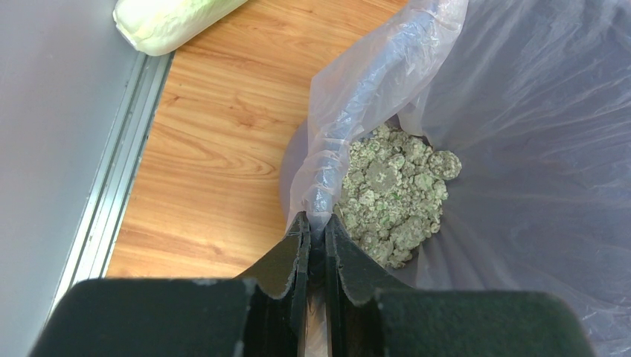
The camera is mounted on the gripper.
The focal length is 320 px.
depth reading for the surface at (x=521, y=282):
29 cm.
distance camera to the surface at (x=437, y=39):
14 cm.
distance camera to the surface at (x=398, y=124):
39 cm.
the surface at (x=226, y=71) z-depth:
42 cm.
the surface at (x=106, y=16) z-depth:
35 cm.
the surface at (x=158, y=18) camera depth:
35 cm.
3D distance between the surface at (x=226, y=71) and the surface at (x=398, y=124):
23 cm.
